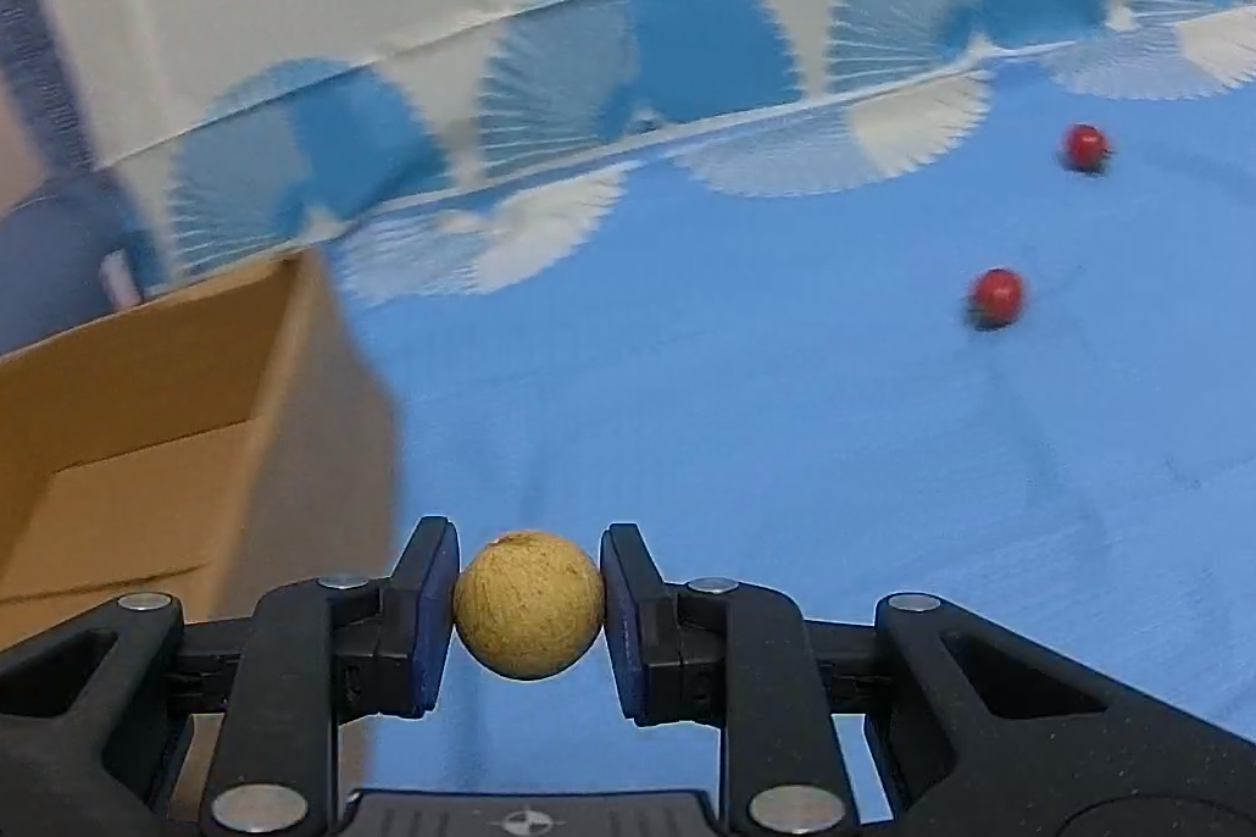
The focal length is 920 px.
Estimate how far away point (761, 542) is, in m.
0.395
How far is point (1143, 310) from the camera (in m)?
0.402
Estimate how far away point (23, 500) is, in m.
0.559
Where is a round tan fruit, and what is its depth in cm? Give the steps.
Location: (528, 605)
Opposite edges: (477, 553), (580, 656)
Span in the image = sqrt((580 - 477)^2 + (656 - 553)^2) = 146 px
True span: about 2.0 cm
Depth = focal length * true span / span in the image = 920 * 2.0 / 146 = 12.6 cm
